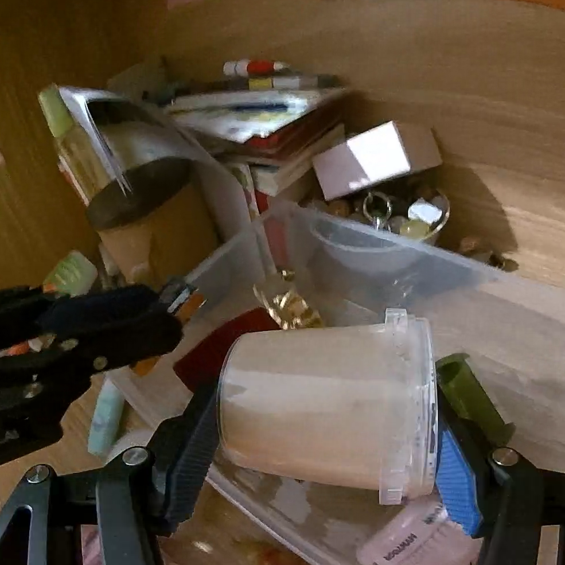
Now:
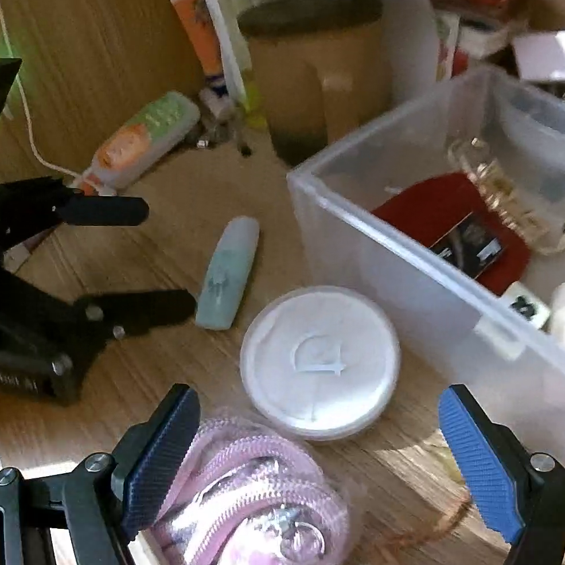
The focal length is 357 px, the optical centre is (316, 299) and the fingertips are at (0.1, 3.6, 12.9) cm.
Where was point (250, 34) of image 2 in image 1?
[90, 227]
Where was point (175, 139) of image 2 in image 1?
[79, 295]
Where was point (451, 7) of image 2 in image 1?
[236, 158]
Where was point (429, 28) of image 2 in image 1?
[231, 178]
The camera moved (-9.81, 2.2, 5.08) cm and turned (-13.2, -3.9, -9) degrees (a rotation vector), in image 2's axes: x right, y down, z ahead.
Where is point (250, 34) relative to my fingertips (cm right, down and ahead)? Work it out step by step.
Match in image 1: (90, 227)
Lens distortion: too large to triangulate
Depth ≈ 15.8 cm
Right of the camera ≈ -3.8 cm
Down from the camera ≈ -15.1 cm
From the fingertips = (right, down, depth) − fingertips = (-3.8, -15.1, 15.8) − (0.1, 3.6, 12.9) = (-3.9, -18.7, 2.9) cm
Between the fingers? no
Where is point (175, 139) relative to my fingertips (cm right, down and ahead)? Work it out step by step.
Match in image 1: (79, 295)
Lens distortion: too large to triangulate
Depth ≈ 27.1 cm
Right of the camera ≈ -12.4 cm
Down from the camera ≈ -14.0 cm
From the fingertips = (right, down, depth) − fingertips = (-12.4, -14.0, 27.1) − (0.1, 3.6, 12.9) = (-12.5, -17.6, 14.2) cm
Between the fingers? no
